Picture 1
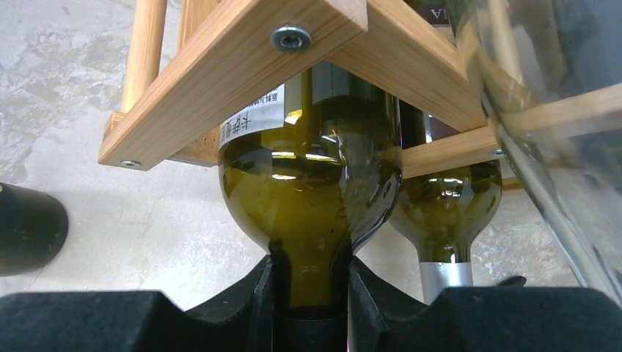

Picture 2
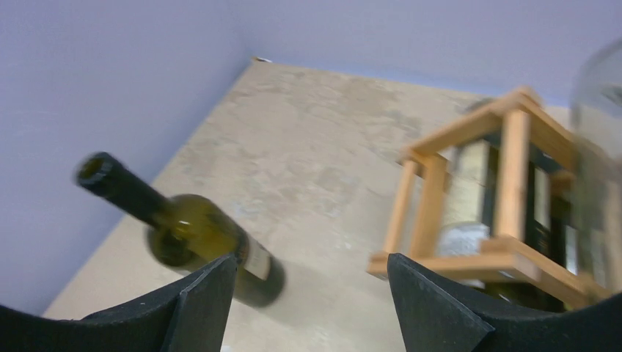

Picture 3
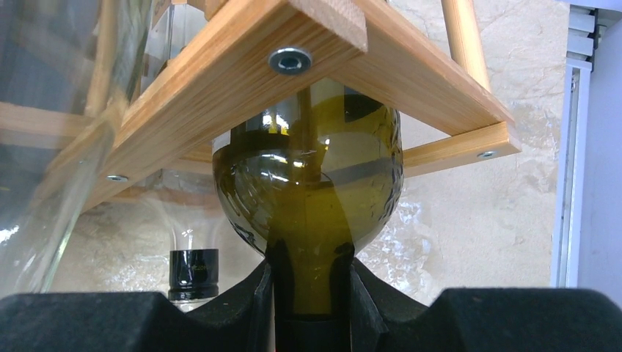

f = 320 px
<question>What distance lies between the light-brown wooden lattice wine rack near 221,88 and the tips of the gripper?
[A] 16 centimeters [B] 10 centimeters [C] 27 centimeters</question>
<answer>B</answer>
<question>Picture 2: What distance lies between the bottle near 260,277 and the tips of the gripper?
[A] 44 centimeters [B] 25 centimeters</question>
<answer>B</answer>
